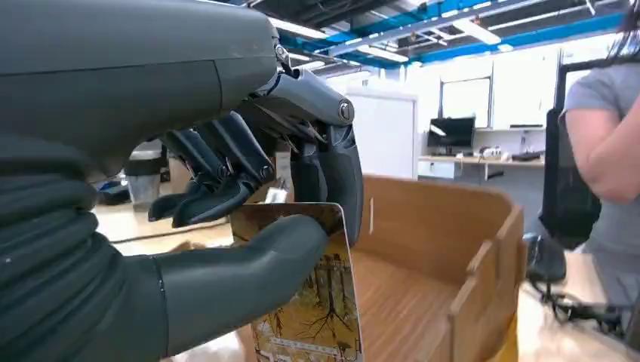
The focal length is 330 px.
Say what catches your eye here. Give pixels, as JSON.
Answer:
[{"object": "yellow tree-printed card", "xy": [318, 302]}]

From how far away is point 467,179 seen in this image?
2.761 m

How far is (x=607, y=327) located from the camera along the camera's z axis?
0.950 feet

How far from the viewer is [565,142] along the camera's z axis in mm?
950
